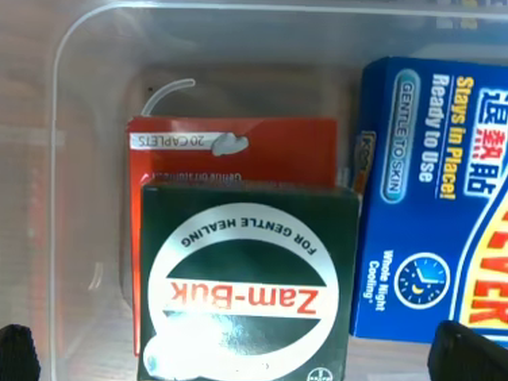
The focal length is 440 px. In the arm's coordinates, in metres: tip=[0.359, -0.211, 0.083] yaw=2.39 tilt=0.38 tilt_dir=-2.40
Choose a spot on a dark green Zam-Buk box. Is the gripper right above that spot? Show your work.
Dark green Zam-Buk box: at (246, 283)
Spot straight below the gripper: (215, 297)
Offset right in the picture ~ 0.009 m
Offset up in the picture ~ 0.004 m
Picture right, in the arm's axes = (cos(yaw), sin(yaw)) = (cos(2.39), sin(2.39)) = (-0.731, 0.683)
Picture up, in the arm's axes = (-sin(yaw), cos(yaw)) = (-0.683, -0.731)
Move = offset right * picture right + offset up * picture up = 0.009 * (-0.731, 0.683) + 0.004 * (-0.683, -0.731) = (-0.009, 0.003) m
Goal = tip + move = (0.359, -0.211) + (-0.009, 0.003) = (0.350, -0.208) m
Distance to move = sqrt((-0.009)**2 + 0.003**2) = 0.009 m
Lined up (within 0.02 m)? 0.009 < 0.02, so yes
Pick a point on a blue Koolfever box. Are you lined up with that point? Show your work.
Blue Koolfever box: at (476, 219)
Spot straight below the gripper: (215, 297)
Offset right in the picture ~ 0.094 m
Offset up in the picture ~ 0.019 m
Picture right, in the arm's axes = (cos(yaw), sin(yaw)) = (cos(2.39), sin(2.39)) = (-0.731, 0.683)
Picture up, in the arm's axes = (-sin(yaw), cos(yaw)) = (-0.683, -0.731)
Move = offset right * picture right + offset up * picture up = 0.094 * (-0.731, 0.683) + 0.019 * (-0.683, -0.731) = (-0.082, 0.050) m
Goal = tip + move = (0.359, -0.211) + (-0.082, 0.050) = (0.277, -0.161) m
Distance to move = sqrt((-0.082)**2 + 0.050**2) = 0.096 m
Lined up (within 0.02 m)? 0.096 >= 0.02, so no
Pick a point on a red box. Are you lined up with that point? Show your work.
Red box: at (239, 143)
Spot straight below the gripper: (215, 297)
Offset right in the picture ~ 0.008 m
Offset up in the picture ~ 0.046 m
Picture right, in the arm's axes = (cos(yaw), sin(yaw)) = (cos(2.39), sin(2.39)) = (-0.731, 0.683)
Picture up, in the arm's axes = (-sin(yaw), cos(yaw)) = (-0.683, -0.731)
Move = offset right * picture right + offset up * picture up = 0.008 * (-0.731, 0.683) + 0.046 * (-0.683, -0.731) = (-0.037, -0.028) m
Goal = tip + move = (0.359, -0.211) + (-0.037, -0.028) = (0.322, -0.239) m
Distance to move = sqrt((-0.037)**2 + (-0.028)**2) = 0.046 m
Lined up (within 0.02 m)? 0.046 >= 0.02, so no
